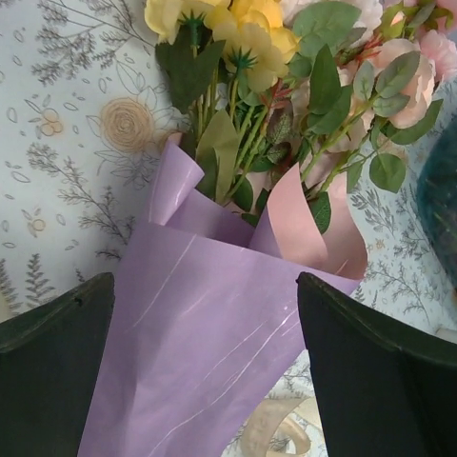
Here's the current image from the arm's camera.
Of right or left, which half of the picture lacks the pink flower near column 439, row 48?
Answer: Left
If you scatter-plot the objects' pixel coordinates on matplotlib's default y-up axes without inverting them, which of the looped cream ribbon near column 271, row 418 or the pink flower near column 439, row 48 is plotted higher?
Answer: The looped cream ribbon
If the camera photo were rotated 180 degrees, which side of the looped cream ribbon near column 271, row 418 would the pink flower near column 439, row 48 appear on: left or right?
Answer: Left
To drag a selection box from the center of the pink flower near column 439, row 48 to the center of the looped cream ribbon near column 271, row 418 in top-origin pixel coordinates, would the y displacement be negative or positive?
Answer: Positive
